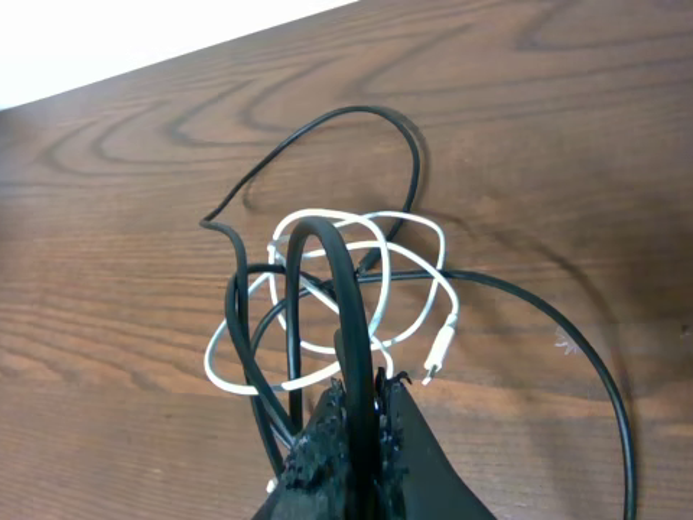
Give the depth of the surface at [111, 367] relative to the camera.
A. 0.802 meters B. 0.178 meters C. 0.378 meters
C
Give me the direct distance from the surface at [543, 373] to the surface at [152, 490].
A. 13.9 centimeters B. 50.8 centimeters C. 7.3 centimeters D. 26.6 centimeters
D
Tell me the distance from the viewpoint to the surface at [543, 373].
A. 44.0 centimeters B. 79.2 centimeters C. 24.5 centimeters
C
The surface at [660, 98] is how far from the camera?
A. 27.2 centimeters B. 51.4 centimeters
A
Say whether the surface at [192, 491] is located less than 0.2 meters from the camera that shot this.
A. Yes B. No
B
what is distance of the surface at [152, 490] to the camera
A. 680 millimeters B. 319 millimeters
B
